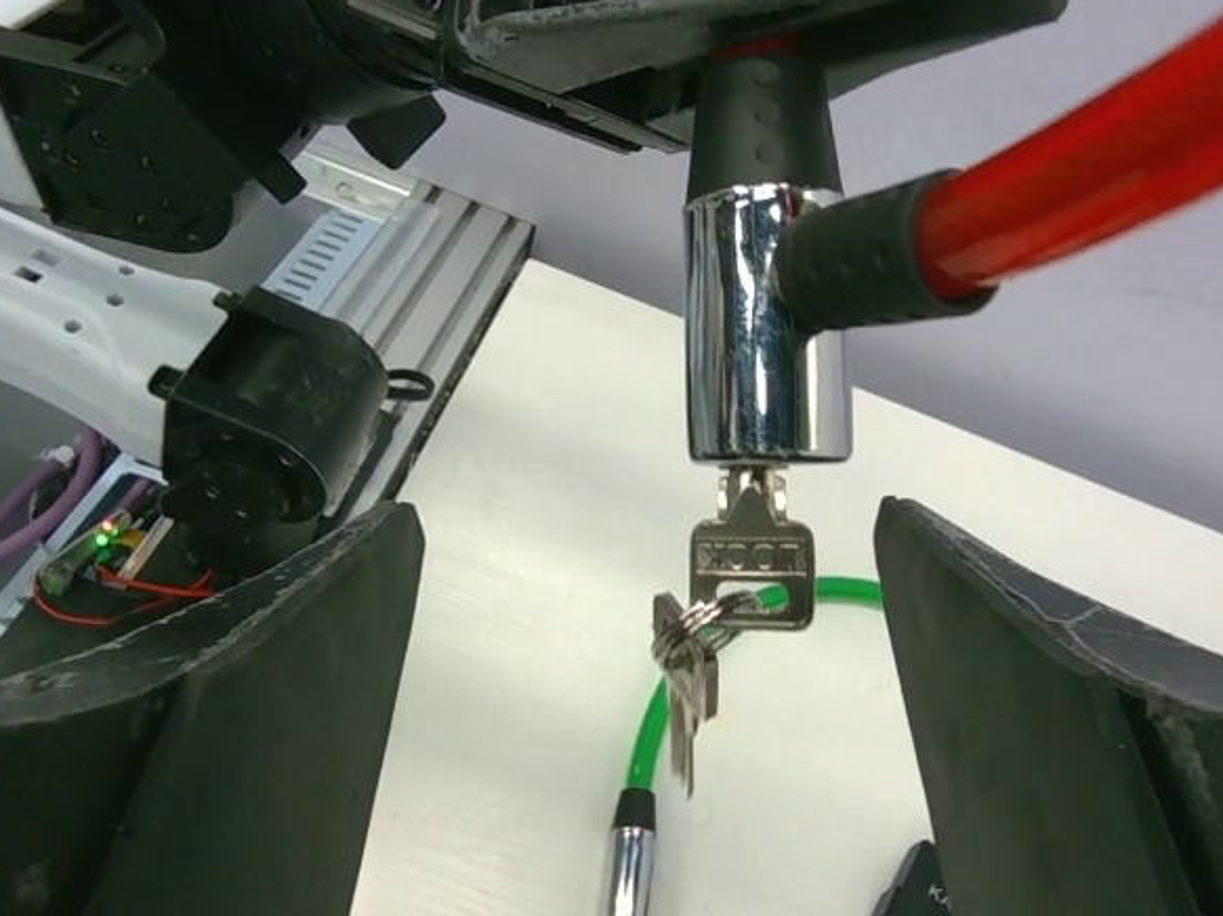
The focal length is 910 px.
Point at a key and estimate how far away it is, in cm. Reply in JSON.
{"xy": [751, 553], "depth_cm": 13.0}
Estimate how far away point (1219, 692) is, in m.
0.070
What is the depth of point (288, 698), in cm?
9.6
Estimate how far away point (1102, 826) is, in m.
0.075
